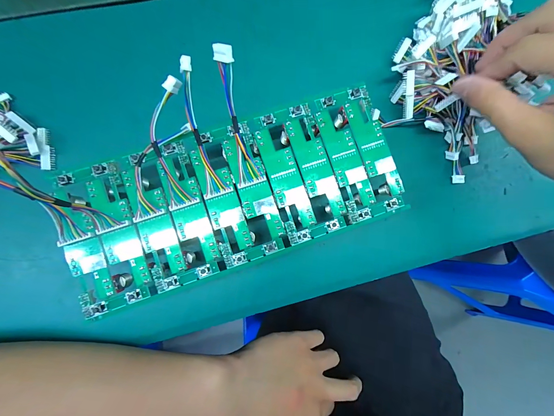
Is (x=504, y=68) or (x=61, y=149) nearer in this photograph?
(x=504, y=68)

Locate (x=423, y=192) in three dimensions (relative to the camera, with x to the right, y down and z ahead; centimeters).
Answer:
(14.3, -1.5, 24.2)

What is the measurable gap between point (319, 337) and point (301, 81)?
277mm

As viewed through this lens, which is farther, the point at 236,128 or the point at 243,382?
the point at 243,382

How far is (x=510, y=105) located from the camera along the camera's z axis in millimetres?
172

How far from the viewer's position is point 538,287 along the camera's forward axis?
0.552 metres

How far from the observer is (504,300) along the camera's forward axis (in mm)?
872

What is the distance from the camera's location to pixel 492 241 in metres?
0.247

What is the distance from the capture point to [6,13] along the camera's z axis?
21.2 cm

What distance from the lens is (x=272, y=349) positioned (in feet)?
0.784

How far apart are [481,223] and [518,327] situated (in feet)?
3.133

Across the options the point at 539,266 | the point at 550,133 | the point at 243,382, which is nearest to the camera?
the point at 550,133

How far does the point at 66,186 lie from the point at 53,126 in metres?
0.092

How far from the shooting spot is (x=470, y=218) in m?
0.246

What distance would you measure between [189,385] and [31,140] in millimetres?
238

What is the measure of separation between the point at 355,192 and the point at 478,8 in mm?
185

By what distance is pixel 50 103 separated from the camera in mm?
250

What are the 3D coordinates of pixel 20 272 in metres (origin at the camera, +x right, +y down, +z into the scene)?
(-0.216, 0.054, 0.208)

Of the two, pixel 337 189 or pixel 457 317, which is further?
pixel 457 317

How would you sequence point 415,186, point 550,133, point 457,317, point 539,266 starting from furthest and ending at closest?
point 457,317 > point 539,266 > point 415,186 > point 550,133

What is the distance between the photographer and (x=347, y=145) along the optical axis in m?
0.197

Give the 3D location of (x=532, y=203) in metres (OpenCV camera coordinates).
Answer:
(0.256, -0.005, 0.248)

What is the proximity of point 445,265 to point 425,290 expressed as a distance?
272 millimetres
